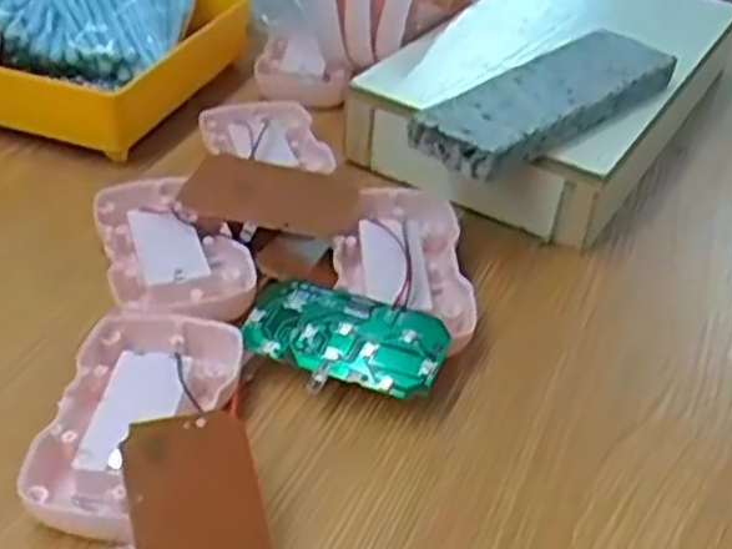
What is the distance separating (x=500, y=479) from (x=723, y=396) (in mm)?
104

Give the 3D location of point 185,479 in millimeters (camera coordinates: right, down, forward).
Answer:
(-53, 61, 265)

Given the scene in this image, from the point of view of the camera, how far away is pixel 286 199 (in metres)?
0.380

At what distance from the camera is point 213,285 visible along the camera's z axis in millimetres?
351

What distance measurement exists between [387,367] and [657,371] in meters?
0.114

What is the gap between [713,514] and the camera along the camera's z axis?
0.958 feet

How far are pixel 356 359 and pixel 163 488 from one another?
84 millimetres

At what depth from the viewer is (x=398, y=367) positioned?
0.312 meters

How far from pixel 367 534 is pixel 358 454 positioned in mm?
31

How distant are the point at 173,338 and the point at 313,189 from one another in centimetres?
10.0

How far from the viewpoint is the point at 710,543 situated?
283mm

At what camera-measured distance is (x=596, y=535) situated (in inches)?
11.02

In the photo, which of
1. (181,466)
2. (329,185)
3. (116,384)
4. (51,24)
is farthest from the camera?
(51,24)

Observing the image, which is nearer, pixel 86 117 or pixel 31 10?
pixel 86 117

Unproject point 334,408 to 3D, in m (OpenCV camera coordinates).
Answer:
(-0.011, 0.048, 0.315)

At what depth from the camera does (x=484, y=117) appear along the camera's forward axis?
0.380 m

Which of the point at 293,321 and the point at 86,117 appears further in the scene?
the point at 86,117

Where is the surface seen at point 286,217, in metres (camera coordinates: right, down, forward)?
(-0.034, -0.024, 0.376)

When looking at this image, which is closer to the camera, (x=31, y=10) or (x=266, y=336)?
(x=266, y=336)

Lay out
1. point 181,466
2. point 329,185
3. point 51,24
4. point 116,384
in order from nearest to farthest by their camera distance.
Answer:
1. point 181,466
2. point 116,384
3. point 329,185
4. point 51,24

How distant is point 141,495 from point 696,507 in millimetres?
180

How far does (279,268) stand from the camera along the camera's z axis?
0.365m

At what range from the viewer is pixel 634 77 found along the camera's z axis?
0.418 m
